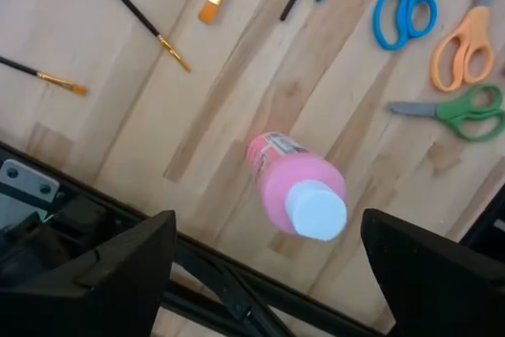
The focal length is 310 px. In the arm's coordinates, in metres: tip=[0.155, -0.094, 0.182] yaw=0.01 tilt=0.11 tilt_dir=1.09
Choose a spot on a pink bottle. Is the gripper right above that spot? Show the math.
Pink bottle: at (301, 180)
Where the gripper would land: (241, 137)
Error right in the picture: about 0.024 m
Error up in the picture: about -0.002 m
Picture right, in the arm's axes = (cos(yaw), sin(yaw)) = (cos(0.01), sin(0.01)) = (1.000, 0.010)
Picture up, in the arm's axes = (-sin(yaw), cos(yaw)) = (-0.010, 1.000)
Move = error right * picture right + error up * picture up = 0.024 * (1.000, 0.010) + (-0.002) * (-0.010, 1.000) = (0.024, -0.002) m
Target = tip + move = (0.155, -0.094) + (0.024, -0.002) = (0.179, -0.096) m
Distance to move = sqrt(0.024^2 + (-0.002)^2) = 0.024 m
Lined up (within 0.02 m)? 0.024 >= 0.02, so no
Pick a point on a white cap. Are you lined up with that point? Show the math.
White cap: at (316, 208)
Where the gripper would land: (241, 137)
Error right in the picture: about 0.027 m
Error up in the picture: about -0.010 m
Picture right, in the arm's axes = (cos(yaw), sin(yaw)) = (cos(0.01), sin(0.01)) = (1.000, 0.010)
Picture up, in the arm's axes = (-sin(yaw), cos(yaw)) = (-0.010, 1.000)
Move = error right * picture right + error up * picture up = 0.027 * (1.000, 0.010) + (-0.010) * (-0.010, 1.000) = (0.027, -0.010) m
Target = tip + move = (0.155, -0.094) + (0.027, -0.010) = (0.182, -0.104) m
Distance to move = sqrt(0.027^2 + (-0.010)^2) = 0.029 m
Lined up (within 0.02 m)? 0.029 >= 0.02, so no
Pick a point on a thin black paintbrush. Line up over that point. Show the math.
Thin black paintbrush: at (65, 84)
Where the gripper would land: (241, 137)
Error right in the picture: about -0.161 m
Error up in the picture: about 0.052 m
Picture right, in the arm's axes = (cos(yaw), sin(yaw)) = (cos(0.01), sin(0.01)) = (1.000, 0.010)
Picture up, in the arm's axes = (-sin(yaw), cos(yaw)) = (-0.010, 1.000)
Move = error right * picture right + error up * picture up = -0.161 * (1.000, 0.010) + 0.052 * (-0.010, 1.000) = (-0.162, 0.050) m
Target = tip + move = (0.155, -0.094) + (-0.162, 0.050) = (-0.007, -0.044) m
Distance to move = sqrt((-0.162)^2 + 0.050^2) = 0.170 m
Lined up before the move (within 0.02 m)? 0.170 >= 0.02, so no
